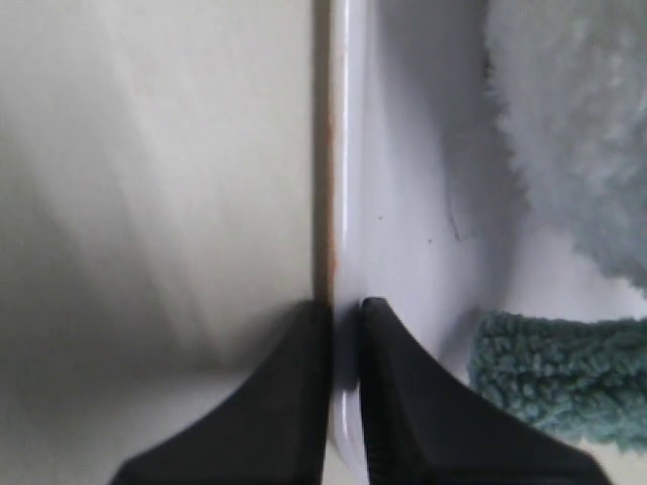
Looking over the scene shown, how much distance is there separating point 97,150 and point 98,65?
0.014 m

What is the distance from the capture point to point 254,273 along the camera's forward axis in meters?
0.103

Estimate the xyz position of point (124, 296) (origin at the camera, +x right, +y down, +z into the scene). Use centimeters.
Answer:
(-3.6, 1.4, 9.2)

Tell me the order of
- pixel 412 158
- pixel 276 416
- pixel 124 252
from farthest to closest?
pixel 412 158 > pixel 124 252 > pixel 276 416

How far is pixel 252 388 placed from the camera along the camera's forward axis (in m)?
0.078

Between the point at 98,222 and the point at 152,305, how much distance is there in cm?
1.9

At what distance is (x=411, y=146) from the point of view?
4.50 inches

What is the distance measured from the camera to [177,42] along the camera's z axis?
8.7 cm

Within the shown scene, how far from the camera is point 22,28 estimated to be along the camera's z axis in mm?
76

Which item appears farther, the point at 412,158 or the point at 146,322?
the point at 412,158

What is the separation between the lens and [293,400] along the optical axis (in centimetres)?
7.4

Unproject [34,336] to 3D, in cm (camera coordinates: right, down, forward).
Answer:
(-5.0, 2.0, 8.7)

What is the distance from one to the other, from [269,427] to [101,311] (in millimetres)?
43

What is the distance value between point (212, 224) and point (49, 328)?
0.033 meters

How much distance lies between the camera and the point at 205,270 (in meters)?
0.098

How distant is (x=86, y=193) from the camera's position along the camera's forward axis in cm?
8.5

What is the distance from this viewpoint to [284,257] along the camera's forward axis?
0.344 ft

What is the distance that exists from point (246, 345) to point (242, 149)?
0.041 meters

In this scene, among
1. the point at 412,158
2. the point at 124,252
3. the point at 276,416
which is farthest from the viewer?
the point at 412,158

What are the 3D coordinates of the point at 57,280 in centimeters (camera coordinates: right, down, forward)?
(-4.6, 1.0, 8.6)
